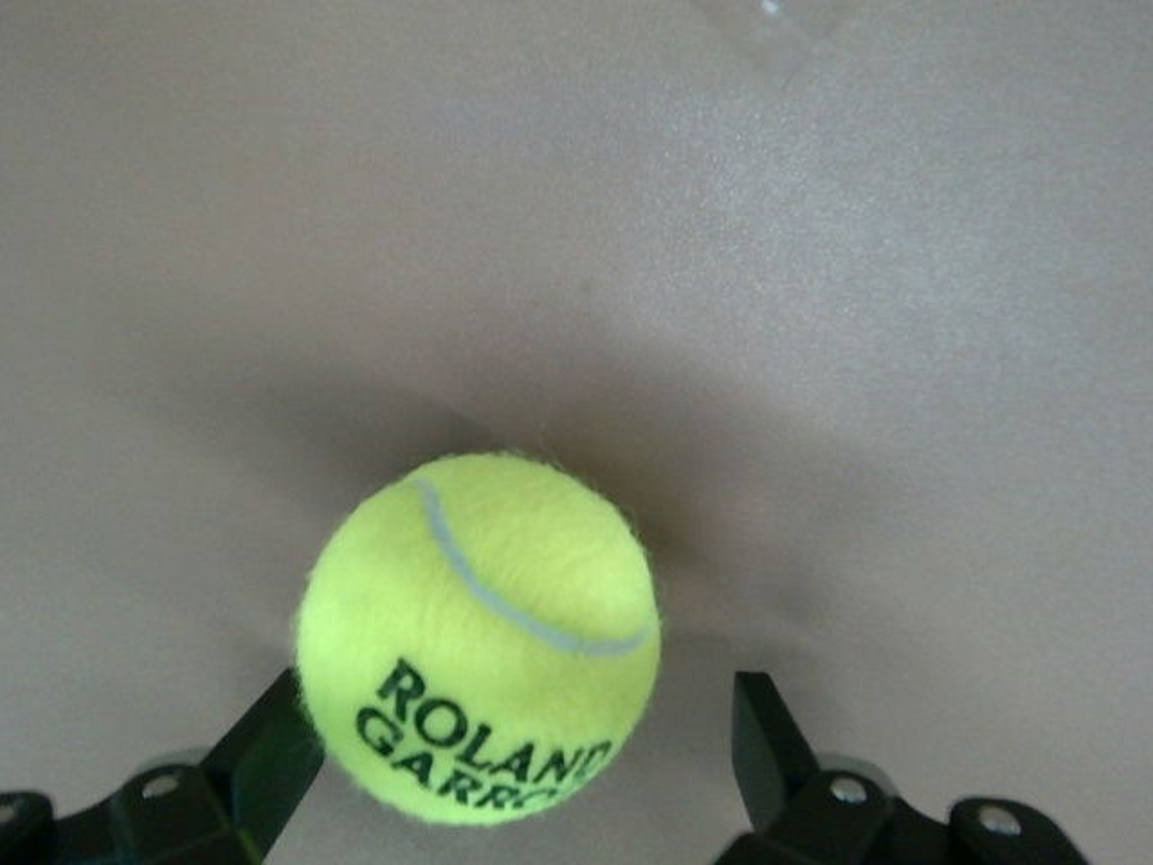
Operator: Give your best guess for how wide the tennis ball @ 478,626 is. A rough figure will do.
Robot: Around 60mm
